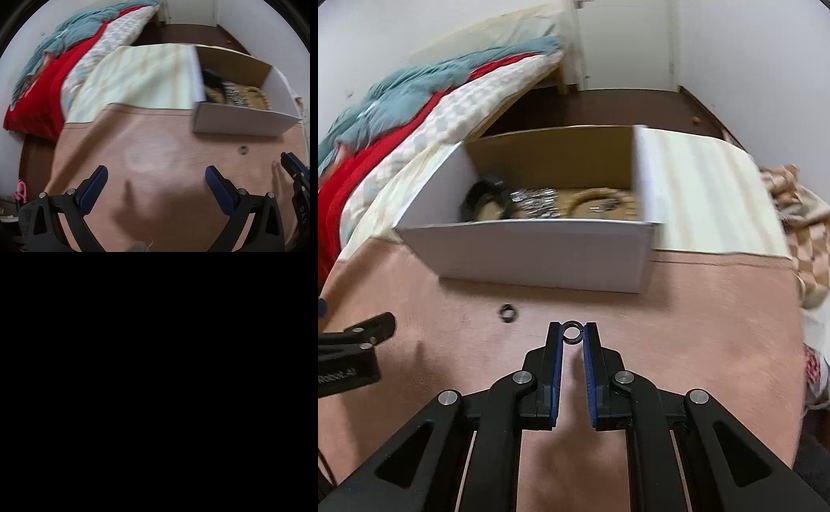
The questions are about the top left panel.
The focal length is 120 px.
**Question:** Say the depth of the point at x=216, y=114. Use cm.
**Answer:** around 11.1 centimeters

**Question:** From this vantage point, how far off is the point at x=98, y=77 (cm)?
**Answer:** around 24.7 centimeters

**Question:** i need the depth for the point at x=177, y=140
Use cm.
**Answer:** around 16.2 centimeters

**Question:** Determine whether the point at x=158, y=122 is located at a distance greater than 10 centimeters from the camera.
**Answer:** yes

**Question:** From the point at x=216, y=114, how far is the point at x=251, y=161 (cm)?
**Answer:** around 10.2 centimeters

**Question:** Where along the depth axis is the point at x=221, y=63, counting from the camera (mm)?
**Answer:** around 158 millimeters

